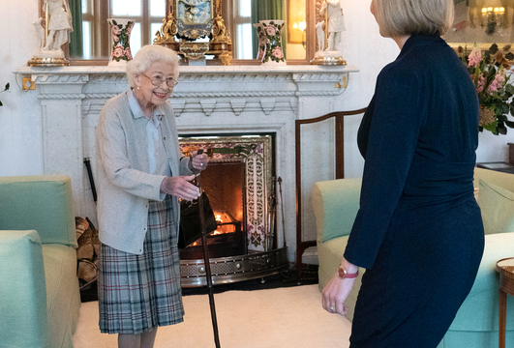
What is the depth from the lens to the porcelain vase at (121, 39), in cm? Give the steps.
Opposite edges: (113, 18), (114, 65)
Real size across the view ≈ 31.3 cm
Size in the image = √((114 - 113)² + (65 - 18)²) = 47 px
Focal length ≈ 520 px
Depth = focal length · real size / size in the image = 520 · 31.3 / 47 = 346.3 cm
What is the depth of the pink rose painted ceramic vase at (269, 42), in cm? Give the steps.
Opposite edges: (272, 19), (272, 64)
Real size across the view ≈ 31.4 cm
Size in the image = 64 - 19 = 45 px
Depth = focal length · real size / size in the image = 520 · 31.4 / 45 = 362.8 cm
